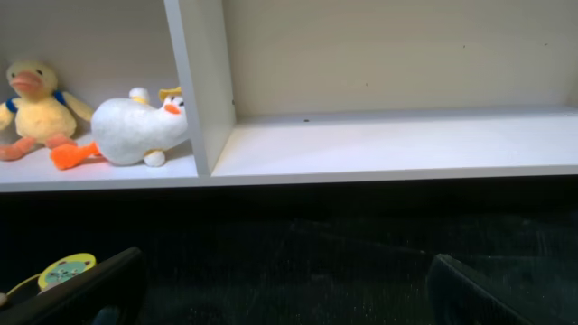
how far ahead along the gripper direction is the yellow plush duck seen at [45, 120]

Still 286 mm.

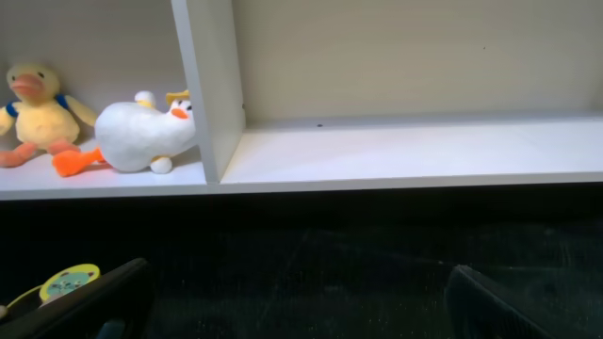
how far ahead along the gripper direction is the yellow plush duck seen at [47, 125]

Still 286 mm.

